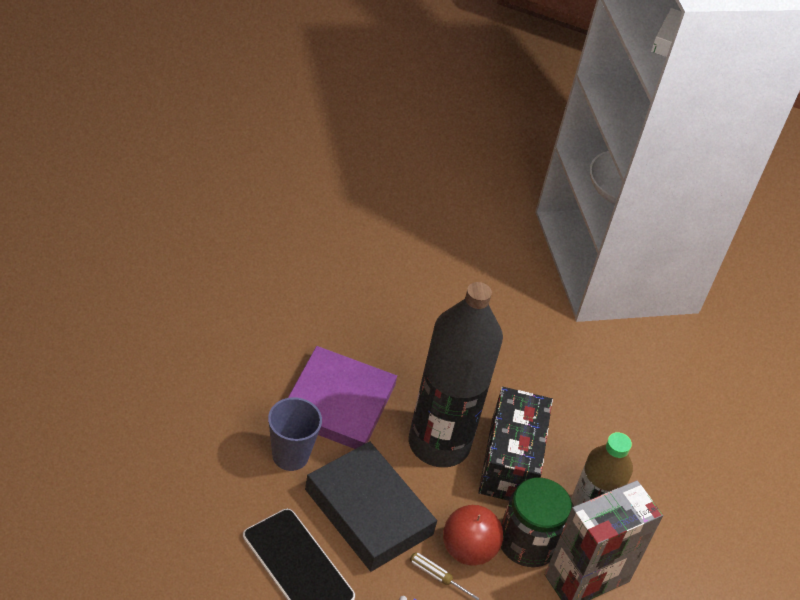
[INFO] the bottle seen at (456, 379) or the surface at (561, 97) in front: the bottle seen at (456, 379)
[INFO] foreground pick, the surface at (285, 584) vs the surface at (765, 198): the surface at (285, 584)
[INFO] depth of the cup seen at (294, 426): 1.8 metres
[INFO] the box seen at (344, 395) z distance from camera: 1.9 metres
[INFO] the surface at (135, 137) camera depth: 2.2 metres
